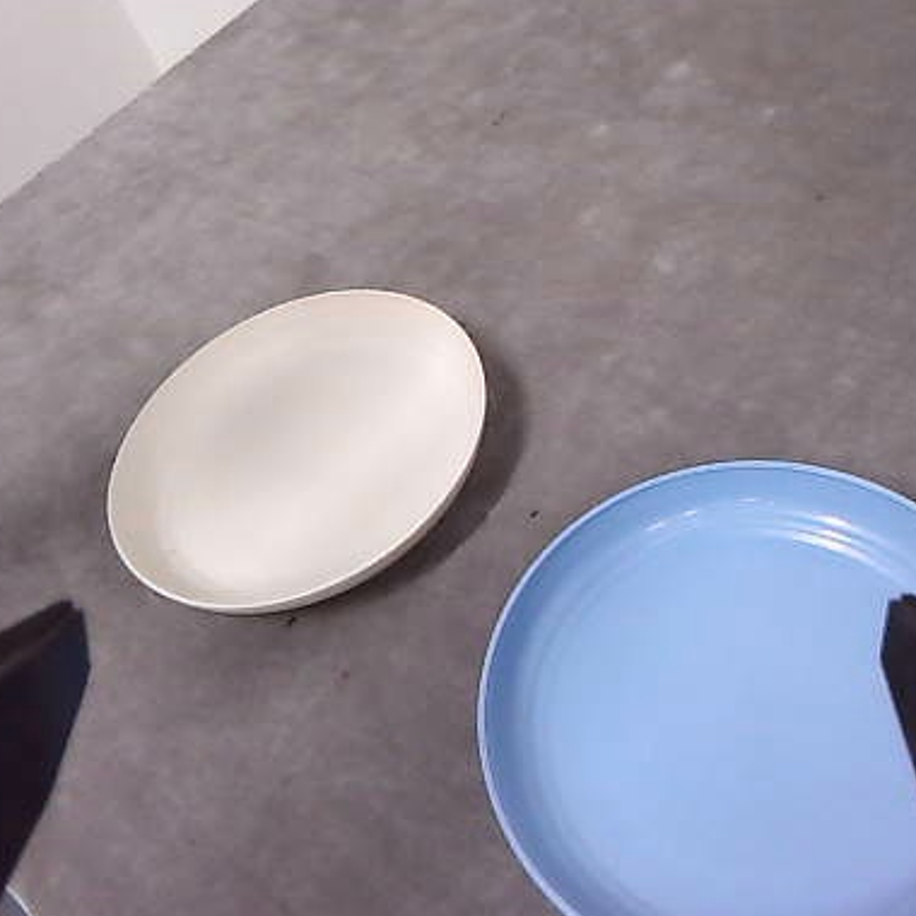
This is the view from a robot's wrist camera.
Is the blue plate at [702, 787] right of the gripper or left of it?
right
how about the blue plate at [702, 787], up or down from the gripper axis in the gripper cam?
down
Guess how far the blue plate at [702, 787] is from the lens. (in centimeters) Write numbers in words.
forty centimetres
